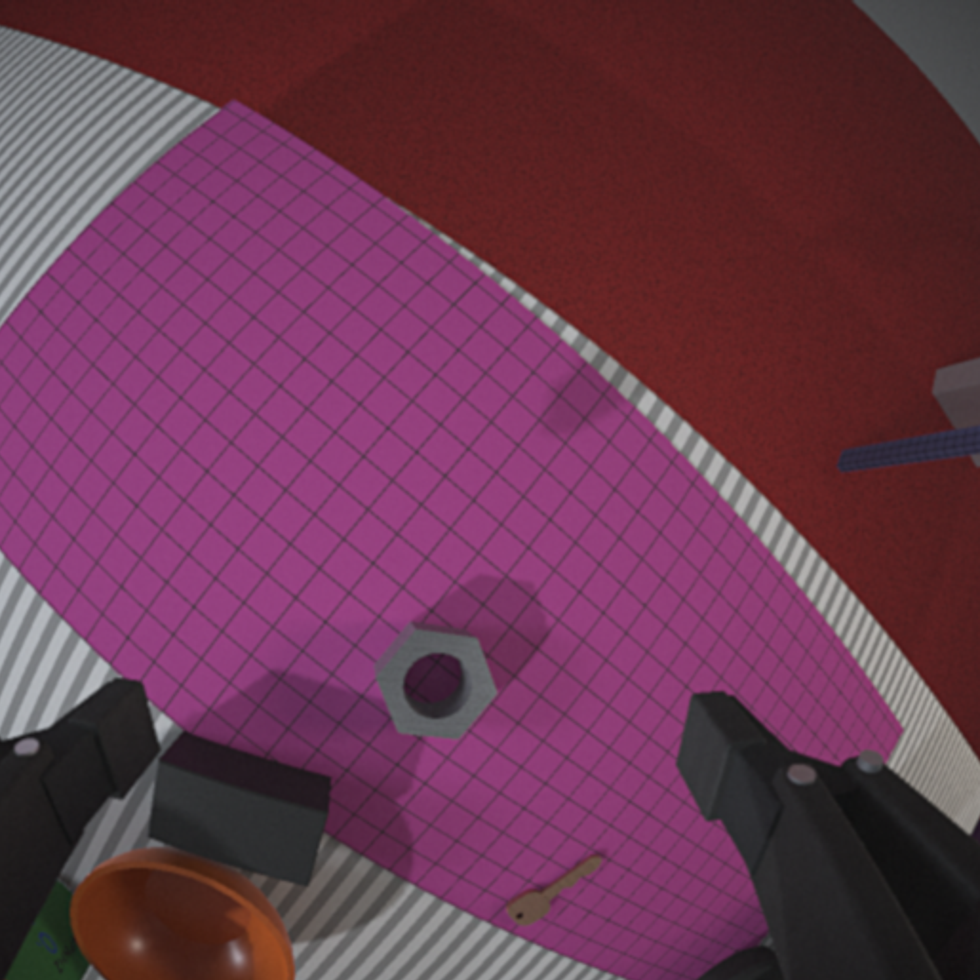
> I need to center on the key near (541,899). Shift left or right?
Right
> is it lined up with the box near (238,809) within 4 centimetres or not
No
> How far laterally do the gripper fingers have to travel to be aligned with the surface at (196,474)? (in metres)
Left by 0.091 metres
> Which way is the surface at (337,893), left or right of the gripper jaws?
Left
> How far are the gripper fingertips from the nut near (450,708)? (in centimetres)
10.2 centimetres
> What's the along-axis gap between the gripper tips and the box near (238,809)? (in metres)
0.048 metres
